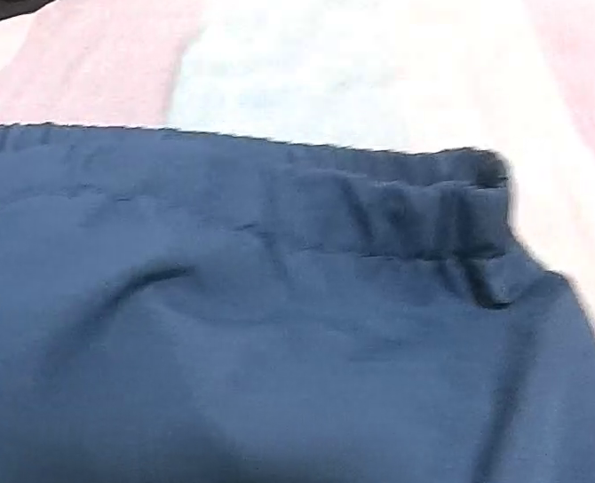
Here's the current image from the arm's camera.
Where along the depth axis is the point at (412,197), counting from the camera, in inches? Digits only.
7.2
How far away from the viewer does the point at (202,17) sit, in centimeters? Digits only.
40.3
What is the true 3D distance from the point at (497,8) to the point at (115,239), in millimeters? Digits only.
451
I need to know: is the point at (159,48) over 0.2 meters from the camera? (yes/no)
Yes.
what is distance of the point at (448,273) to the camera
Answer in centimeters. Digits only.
18.8
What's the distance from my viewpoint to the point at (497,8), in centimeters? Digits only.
46.8
